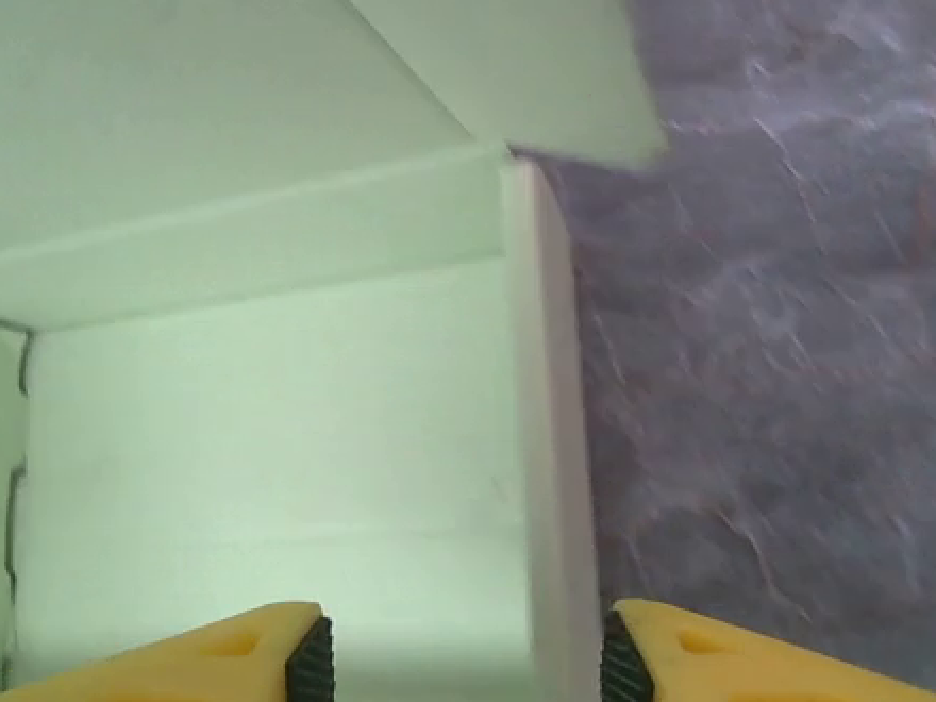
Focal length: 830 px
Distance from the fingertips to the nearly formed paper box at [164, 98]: 8.5 cm.
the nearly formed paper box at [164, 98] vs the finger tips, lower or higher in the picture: Higher.
